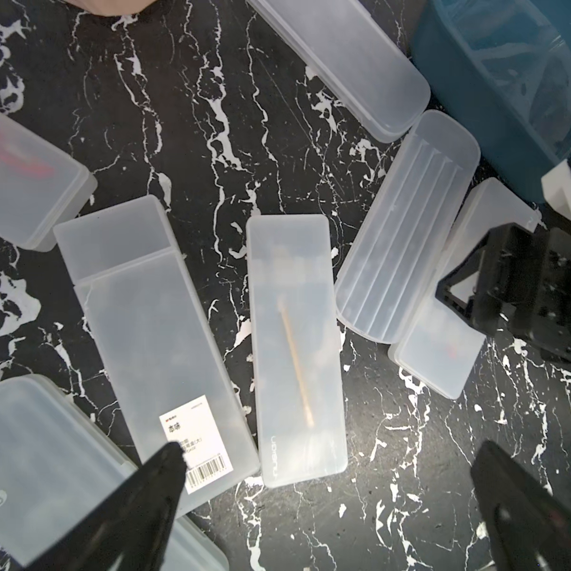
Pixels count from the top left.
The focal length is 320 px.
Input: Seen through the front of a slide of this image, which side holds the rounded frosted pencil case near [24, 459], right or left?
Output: left
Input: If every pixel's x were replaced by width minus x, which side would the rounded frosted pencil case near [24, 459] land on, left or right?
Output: right
